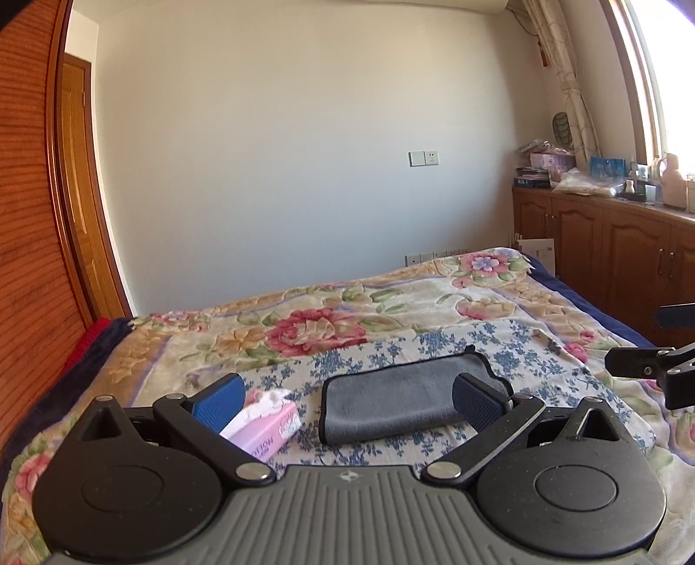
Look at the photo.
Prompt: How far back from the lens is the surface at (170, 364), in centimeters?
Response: 72.6 cm.

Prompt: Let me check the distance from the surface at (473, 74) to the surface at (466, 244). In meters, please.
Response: 1.101 m.

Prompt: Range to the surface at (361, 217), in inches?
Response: 69.9 in.

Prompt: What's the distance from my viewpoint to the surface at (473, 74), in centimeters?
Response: 150.8 cm.

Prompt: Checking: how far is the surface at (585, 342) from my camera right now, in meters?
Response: 0.580 m.

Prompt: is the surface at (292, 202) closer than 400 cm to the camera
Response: Yes.

